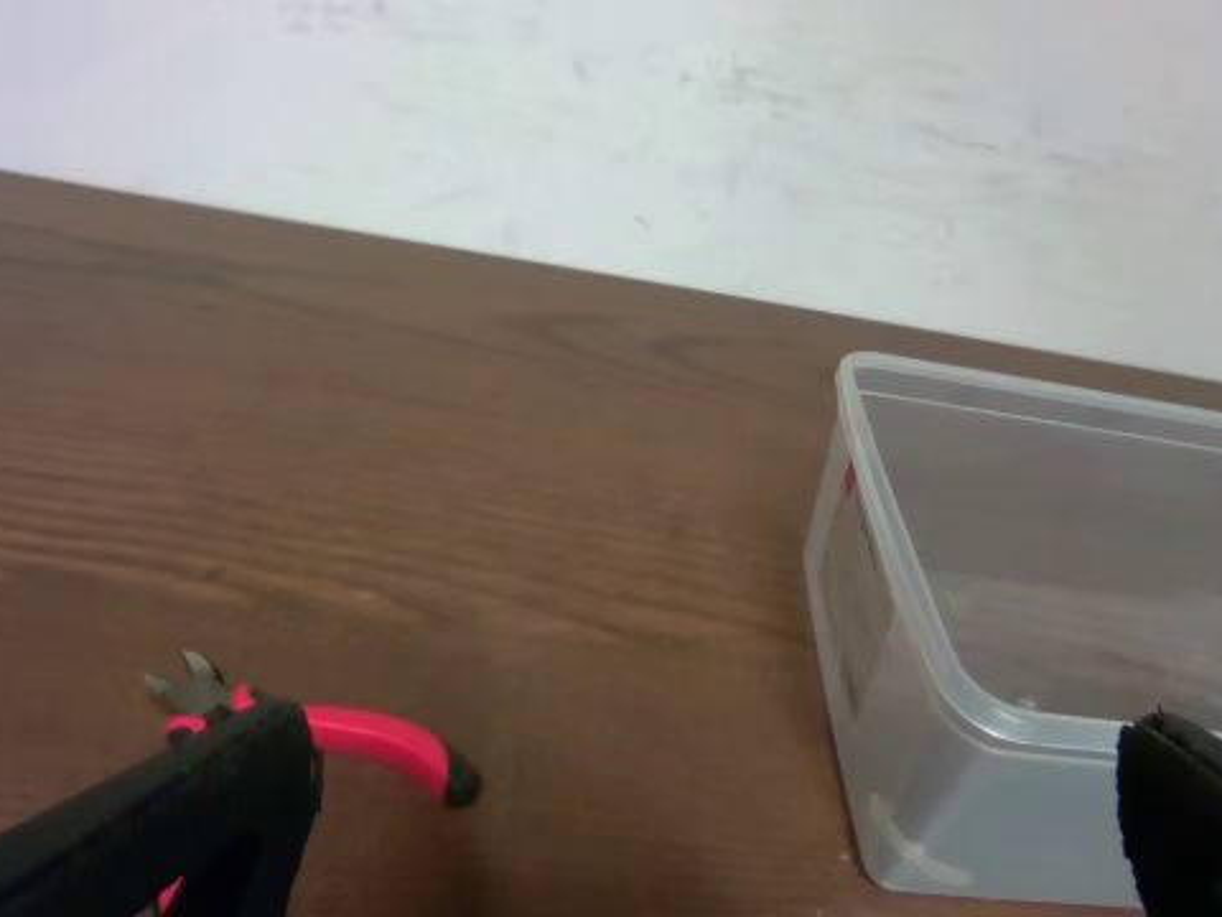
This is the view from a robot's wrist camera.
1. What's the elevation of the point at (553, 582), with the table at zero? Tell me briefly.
It's 0.0 centimetres up.
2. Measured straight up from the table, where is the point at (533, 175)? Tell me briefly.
Its height is 6.0 centimetres.
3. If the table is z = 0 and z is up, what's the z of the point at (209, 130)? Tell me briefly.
Its height is 5.0 centimetres.
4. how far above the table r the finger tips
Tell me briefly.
The tips are 15.9 centimetres up.
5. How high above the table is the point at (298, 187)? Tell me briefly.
Its height is 2.3 centimetres.
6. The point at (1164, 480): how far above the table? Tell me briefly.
It's 7.0 centimetres up.
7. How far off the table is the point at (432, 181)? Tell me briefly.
Its height is 4.3 centimetres.
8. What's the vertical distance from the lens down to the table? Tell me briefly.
The camera is at 23.9 centimetres.
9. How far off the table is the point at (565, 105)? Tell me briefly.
Its height is 10.8 centimetres.
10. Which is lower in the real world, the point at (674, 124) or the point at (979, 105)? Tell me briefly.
The point at (674, 124) is lower.
